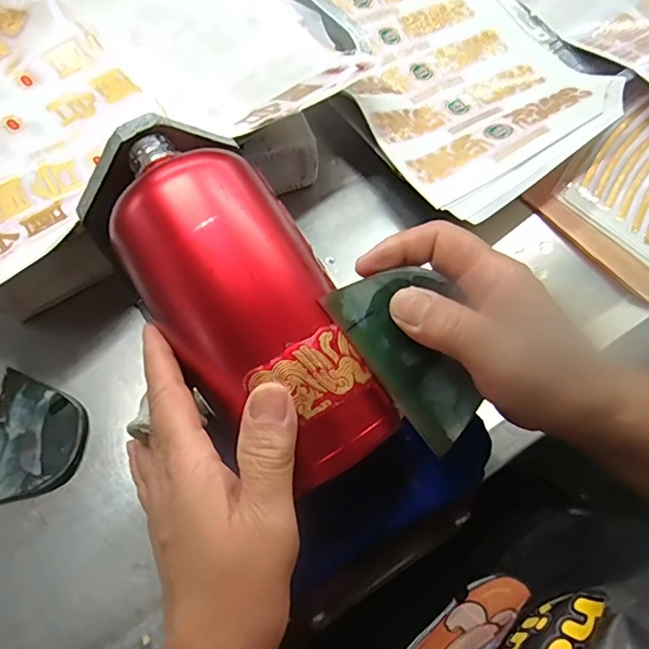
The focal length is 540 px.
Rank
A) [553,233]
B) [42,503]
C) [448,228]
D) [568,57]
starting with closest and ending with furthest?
1. [448,228]
2. [42,503]
3. [553,233]
4. [568,57]

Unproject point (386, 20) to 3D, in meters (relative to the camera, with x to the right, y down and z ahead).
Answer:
(0.056, -0.272, 0.491)

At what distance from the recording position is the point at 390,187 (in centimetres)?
42.6

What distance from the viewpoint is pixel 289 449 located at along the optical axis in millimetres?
220

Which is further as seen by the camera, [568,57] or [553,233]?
[568,57]

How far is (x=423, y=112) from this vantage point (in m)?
0.446

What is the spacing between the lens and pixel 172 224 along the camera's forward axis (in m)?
0.260

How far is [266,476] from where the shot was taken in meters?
0.212

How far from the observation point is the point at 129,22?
1.403 ft

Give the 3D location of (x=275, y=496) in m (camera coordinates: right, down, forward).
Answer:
(-0.019, 0.067, 0.210)

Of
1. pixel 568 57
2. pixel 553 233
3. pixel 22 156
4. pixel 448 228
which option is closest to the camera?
pixel 448 228

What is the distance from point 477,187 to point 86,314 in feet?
0.952

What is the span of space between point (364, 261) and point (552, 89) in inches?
12.26

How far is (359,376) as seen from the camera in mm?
243

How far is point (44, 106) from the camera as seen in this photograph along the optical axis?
1.286 ft

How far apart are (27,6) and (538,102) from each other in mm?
410

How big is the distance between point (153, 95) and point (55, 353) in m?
0.194

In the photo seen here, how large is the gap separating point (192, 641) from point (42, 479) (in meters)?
0.179

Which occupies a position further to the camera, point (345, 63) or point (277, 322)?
point (345, 63)

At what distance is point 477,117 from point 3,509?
1.435 ft

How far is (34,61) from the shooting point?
1.342ft

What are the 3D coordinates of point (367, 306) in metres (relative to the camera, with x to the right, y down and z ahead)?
(0.020, -0.008, 0.248)

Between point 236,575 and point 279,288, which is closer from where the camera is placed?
point 236,575
